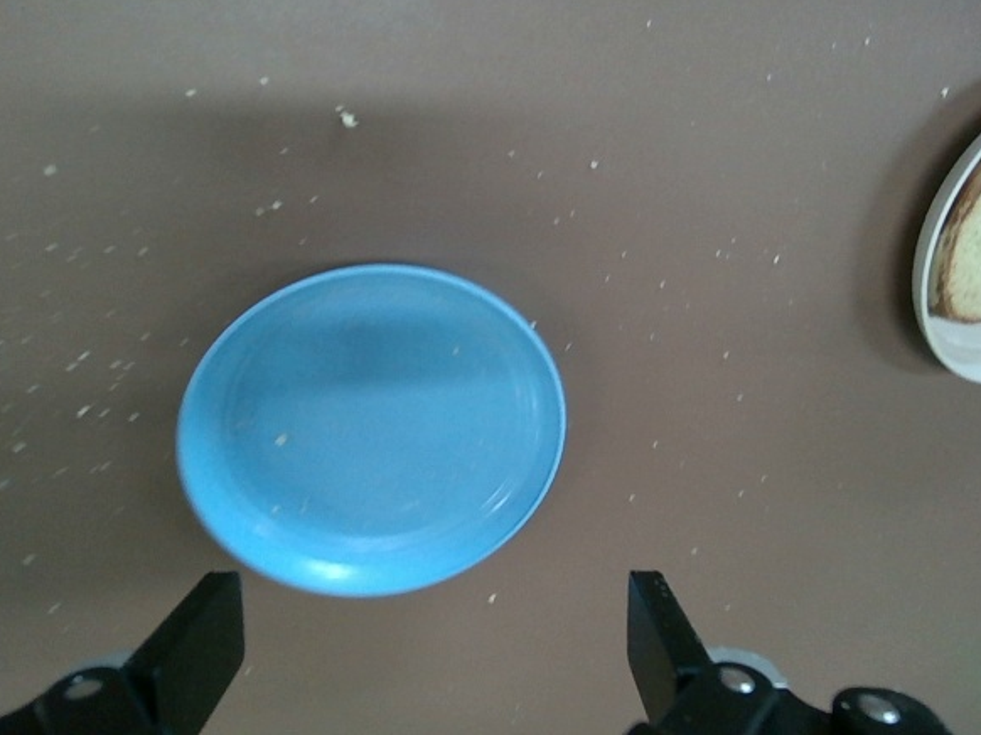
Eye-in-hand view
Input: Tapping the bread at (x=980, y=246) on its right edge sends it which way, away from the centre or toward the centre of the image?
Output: toward the centre
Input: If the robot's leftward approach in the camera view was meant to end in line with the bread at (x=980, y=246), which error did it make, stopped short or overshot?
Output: overshot
